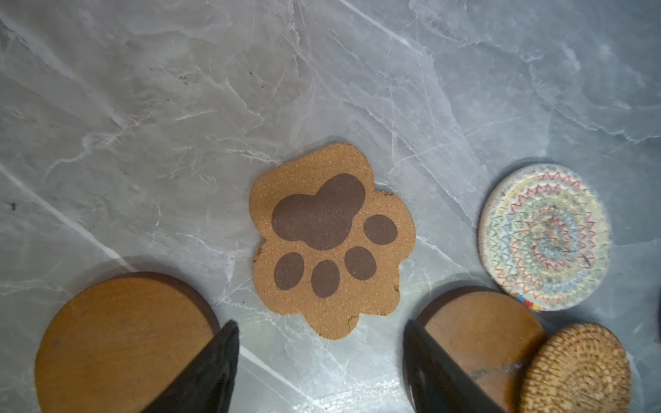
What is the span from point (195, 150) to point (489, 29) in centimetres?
24.0

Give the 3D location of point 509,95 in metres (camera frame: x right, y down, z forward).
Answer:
(0.147, -0.079, 0.182)

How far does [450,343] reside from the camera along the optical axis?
162 millimetres

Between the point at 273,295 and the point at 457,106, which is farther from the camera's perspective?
the point at 457,106

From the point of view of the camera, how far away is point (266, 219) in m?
0.159

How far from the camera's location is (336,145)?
0.165 metres

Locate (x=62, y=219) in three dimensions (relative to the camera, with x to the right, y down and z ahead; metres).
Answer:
(-0.175, 0.011, 0.156)

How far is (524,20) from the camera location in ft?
0.606

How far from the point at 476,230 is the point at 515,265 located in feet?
0.118

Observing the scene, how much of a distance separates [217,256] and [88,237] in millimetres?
86

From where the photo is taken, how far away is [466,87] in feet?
0.589

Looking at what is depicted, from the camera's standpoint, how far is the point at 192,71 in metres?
0.164

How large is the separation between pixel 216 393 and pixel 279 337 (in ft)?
0.306

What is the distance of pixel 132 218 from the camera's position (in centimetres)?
16.0

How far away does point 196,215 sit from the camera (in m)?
0.163

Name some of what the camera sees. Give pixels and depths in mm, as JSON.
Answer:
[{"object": "paw mat", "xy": [333, 239], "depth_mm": 162}]
